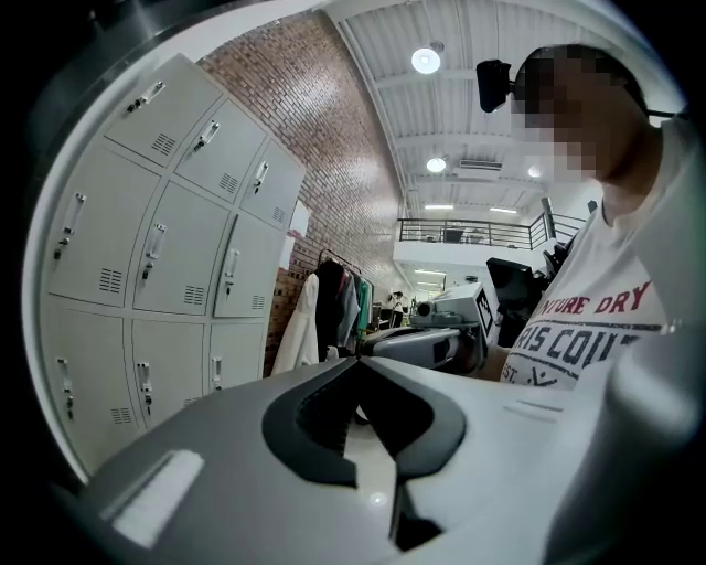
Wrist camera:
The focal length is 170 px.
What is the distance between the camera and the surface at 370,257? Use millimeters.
3268 mm.
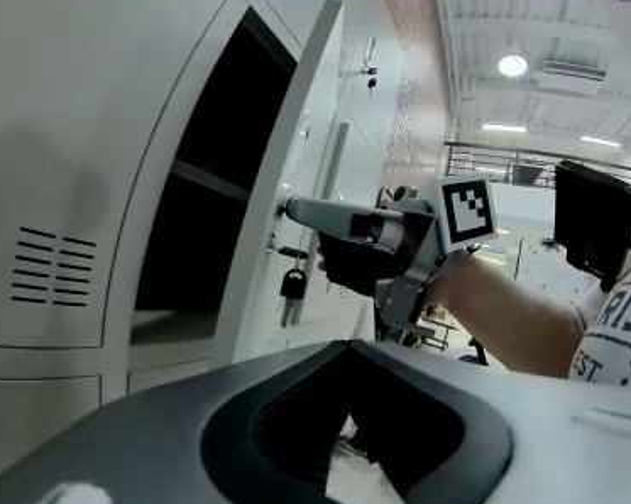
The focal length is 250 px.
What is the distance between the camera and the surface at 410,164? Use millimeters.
2587 mm.
